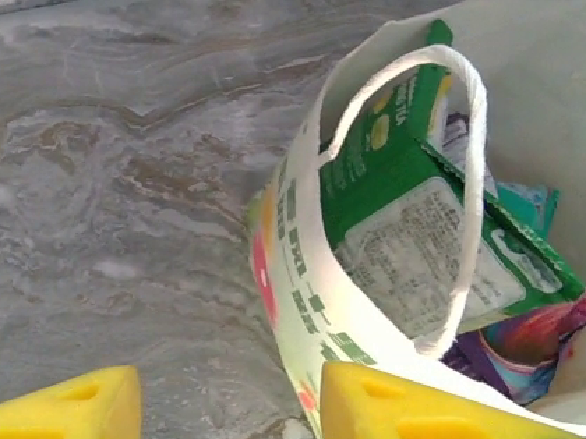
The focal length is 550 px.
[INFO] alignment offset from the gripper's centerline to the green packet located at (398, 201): Right 7.3 cm, then down 3.4 cm.
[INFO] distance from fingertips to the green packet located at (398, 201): 16.1 cm.
